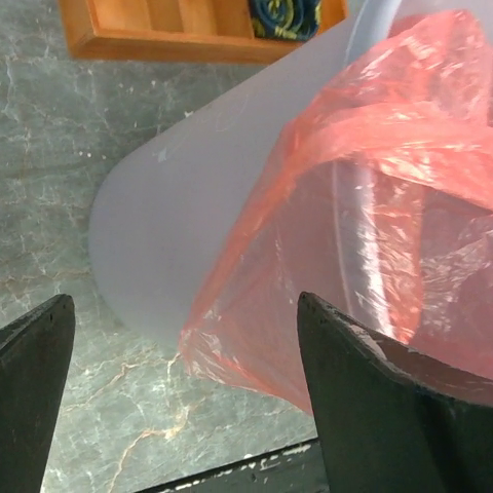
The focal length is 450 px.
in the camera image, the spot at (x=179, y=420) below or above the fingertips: Below
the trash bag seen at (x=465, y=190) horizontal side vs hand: Right
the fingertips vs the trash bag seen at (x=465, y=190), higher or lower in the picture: Lower
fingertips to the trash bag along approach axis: 32 mm
